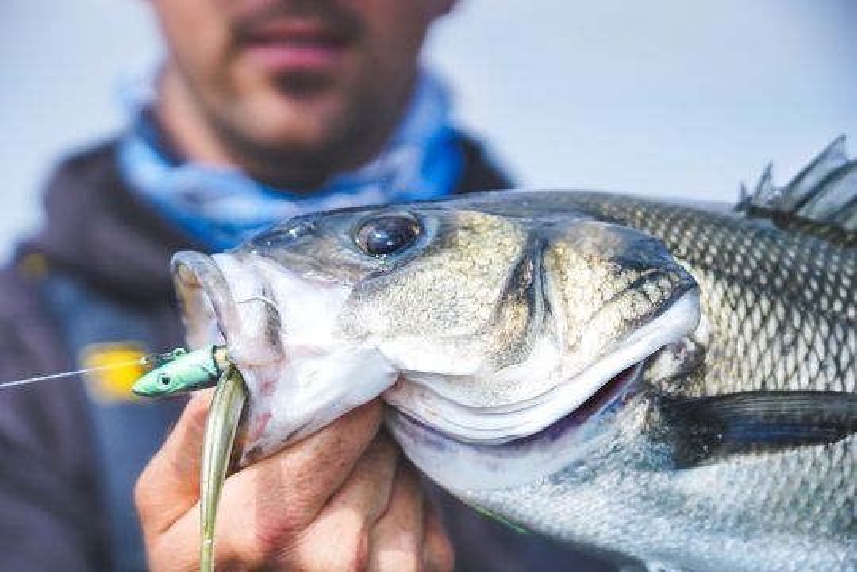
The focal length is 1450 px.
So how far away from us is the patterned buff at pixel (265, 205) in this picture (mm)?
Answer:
821 millimeters
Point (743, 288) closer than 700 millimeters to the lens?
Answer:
yes
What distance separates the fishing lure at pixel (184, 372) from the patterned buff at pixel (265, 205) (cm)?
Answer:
39.8 centimeters
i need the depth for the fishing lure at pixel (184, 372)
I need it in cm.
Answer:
43.0 centimeters
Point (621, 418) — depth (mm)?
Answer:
451 millimeters
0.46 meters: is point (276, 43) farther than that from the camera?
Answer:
yes
